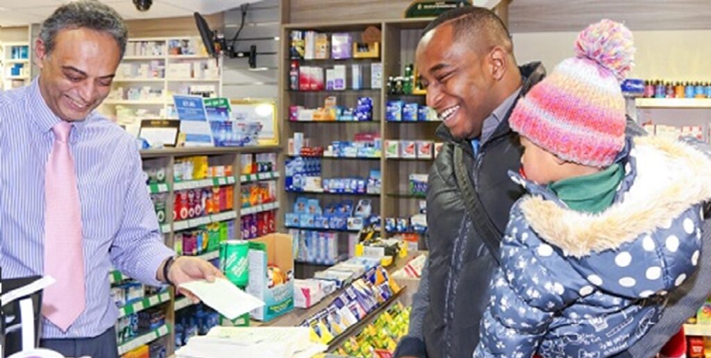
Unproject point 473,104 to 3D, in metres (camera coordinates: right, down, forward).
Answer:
(0.33, -0.21, 1.94)

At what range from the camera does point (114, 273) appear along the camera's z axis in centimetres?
458

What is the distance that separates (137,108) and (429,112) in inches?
216

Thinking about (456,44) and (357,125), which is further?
(357,125)

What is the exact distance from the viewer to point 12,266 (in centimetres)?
206

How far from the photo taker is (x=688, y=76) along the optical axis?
6.60 metres

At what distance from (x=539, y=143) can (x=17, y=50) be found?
11.3 meters

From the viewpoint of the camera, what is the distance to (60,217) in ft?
6.87

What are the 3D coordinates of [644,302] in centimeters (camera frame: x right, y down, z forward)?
(61, 26, 145)

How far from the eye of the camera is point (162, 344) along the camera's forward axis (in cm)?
533

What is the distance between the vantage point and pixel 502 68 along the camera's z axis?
195cm

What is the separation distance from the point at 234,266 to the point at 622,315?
162 centimetres

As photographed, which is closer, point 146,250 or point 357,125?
point 146,250

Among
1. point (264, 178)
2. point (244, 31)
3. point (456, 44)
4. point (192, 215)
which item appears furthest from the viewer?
point (244, 31)

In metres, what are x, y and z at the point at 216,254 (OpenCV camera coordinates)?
(-1.21, 0.65, 5.95)

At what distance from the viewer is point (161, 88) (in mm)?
10352

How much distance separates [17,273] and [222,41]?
272 inches

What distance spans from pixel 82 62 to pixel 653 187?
65.2 inches

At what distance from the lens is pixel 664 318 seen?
1515 mm

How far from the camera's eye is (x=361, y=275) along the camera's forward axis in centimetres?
383

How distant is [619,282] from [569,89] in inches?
15.9

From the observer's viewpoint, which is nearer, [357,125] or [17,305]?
[17,305]

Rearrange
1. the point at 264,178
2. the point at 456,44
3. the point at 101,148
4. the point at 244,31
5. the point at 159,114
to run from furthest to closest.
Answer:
1. the point at 159,114
2. the point at 244,31
3. the point at 264,178
4. the point at 101,148
5. the point at 456,44
